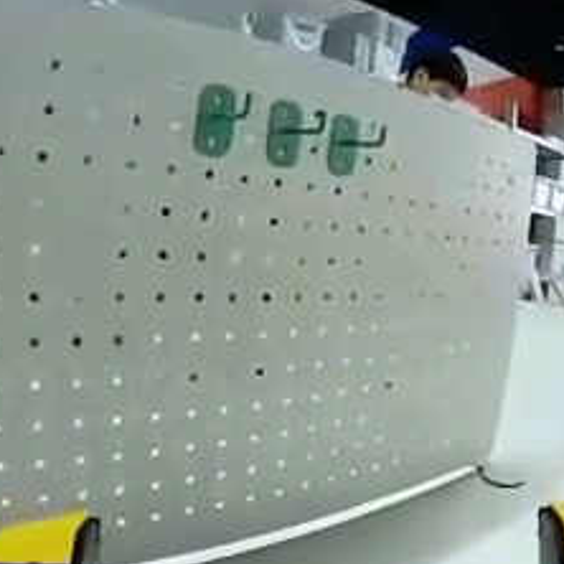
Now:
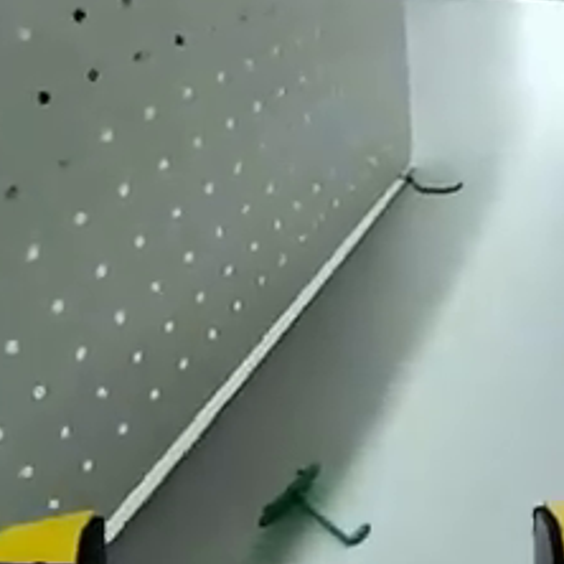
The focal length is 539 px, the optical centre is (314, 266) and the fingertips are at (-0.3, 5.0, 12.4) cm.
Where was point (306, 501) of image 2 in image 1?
out of view
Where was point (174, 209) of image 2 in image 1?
[255, 402]
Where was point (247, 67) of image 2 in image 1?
[347, 331]
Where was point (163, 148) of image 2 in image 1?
[264, 361]
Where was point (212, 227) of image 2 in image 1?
[280, 427]
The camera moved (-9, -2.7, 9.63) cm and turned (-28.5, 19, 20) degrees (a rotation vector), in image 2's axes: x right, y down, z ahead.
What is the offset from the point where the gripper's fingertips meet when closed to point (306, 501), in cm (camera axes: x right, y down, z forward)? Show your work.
Same point in image 1: out of view, so can't triangulate
Depth by eye: about 25.4 cm
Right of the camera: about -0.4 cm
Down from the camera: about 11.8 cm
From the fingertips = (right, down, depth) - fingertips = (-0.4, 11.8, 25.4) - (-0.3, 5.0, 12.4) = (-0.1, 6.8, 13.0) cm
Would the fingertips close on that exact spot? no
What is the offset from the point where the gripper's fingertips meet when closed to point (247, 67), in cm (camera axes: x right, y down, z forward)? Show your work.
Same point in image 1: (347, 331)
Lens distortion: noticeable, but triangulation still works here
Without the rotation = (347, 331) rotated by (28.5, -19, -20) degrees = (132, 70)
Disparity in x = 132 - 247 = -115 px
Pixels from centre = 132 - 314 = -182 px
Depth = (focal length * move right - pixels from centre * move ahead) / disparity = (539 * (-9) - (-182) * 9.63) / (-115) = (-4851 - (-1752.66)) / (-115) = -3098.34 / (-115) = 26.9 cm
Right of the camera: about -3.5 cm
Down from the camera: about -10.6 cm
From the fingertips = (right, down, depth) - fingertips = (-3.5, -10.6, 26.9) - (-0.3, 5.0, 12.4) = (-3.2, -15.6, 14.5) cm
Would the fingertips close on that exact spot? no
